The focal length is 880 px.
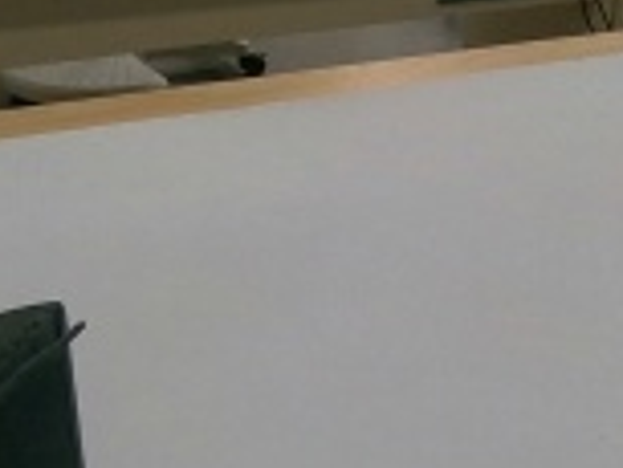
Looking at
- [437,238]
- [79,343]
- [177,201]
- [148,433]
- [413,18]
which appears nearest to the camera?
[148,433]

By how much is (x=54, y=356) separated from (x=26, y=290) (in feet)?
0.724

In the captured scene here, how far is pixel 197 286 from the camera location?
0.971ft

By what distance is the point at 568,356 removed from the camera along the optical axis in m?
0.255

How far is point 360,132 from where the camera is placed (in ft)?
1.335

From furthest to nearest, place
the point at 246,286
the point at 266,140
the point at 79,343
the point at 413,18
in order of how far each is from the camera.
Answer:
the point at 413,18
the point at 266,140
the point at 246,286
the point at 79,343

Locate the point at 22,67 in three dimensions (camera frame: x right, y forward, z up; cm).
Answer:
(-44.8, 143.9, 26.0)

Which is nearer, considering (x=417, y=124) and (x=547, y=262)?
(x=547, y=262)

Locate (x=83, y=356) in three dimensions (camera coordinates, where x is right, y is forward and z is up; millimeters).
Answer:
(-67, 266, -36)

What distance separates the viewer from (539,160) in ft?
1.232

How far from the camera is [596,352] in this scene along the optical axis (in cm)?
25.6

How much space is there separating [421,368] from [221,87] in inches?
12.16

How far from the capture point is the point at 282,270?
12.00 inches

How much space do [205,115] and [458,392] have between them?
228 mm

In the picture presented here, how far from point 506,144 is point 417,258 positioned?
0.107m

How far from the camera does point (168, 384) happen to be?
25.2 centimetres

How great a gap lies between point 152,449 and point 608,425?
0.120 metres

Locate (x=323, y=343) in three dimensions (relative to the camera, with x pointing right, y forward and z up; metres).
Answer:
(0.004, 0.266, -0.033)

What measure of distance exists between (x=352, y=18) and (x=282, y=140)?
122.1 centimetres

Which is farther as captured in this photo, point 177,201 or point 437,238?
point 177,201

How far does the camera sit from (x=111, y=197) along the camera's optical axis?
356 mm

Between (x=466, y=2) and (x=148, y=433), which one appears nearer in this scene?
(x=148, y=433)

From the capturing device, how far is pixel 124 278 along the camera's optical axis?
11.92 inches
